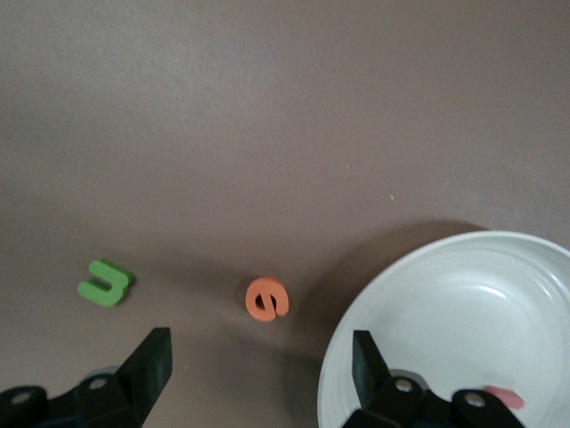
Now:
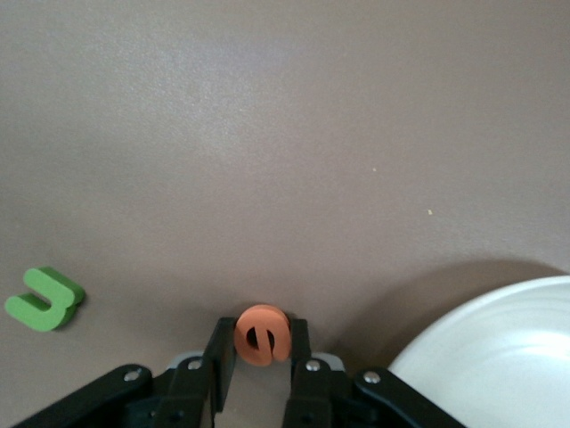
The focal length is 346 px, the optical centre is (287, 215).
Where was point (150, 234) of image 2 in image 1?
[176, 229]
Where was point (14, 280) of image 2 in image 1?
[81, 271]
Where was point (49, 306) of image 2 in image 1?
[110, 287]
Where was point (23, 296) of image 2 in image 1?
[90, 281]
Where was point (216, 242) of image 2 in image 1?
[226, 231]
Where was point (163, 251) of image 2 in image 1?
[187, 241]
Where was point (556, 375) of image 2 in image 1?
[472, 302]
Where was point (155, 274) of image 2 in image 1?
[183, 257]
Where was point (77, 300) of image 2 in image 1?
[129, 282]
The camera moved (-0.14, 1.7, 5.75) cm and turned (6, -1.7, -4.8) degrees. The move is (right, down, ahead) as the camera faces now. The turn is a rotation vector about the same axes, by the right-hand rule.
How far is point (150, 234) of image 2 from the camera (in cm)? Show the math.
In image 1: (176, 229)
Lens distortion: small
Corrected for the turn = (176, 229) rotated by (-6, 1.7, 4.8) degrees = (184, 256)
Disparity in x = 184 - 150 = 34 px
Pixels from centre = 184 - 287 = -103 px
Depth = (focal length * move right - pixels from centre * move ahead) / disparity = (346 * (-0.14) - (-103) * 5.75) / 34 = (-48.44 - (-592.25)) / 34 = 543.81 / 34 = 16.0 cm
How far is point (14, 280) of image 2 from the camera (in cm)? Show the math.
In image 1: (81, 271)
Lens distortion: small
Corrected for the turn = (81, 271) rotated by (-6, 1.7, 4.8) degrees = (85, 290)
Disparity in x = 85 - 14 = 71 px
Pixels from centre = 85 - 287 = -202 px
Depth = (focal length * move right - pixels from centre * move ahead) / disparity = (346 * (-0.14) - (-202) * 5.75) / 71 = (-48.44 - (-1161.5)) / 71 = 1113.06 / 71 = 15.7 cm
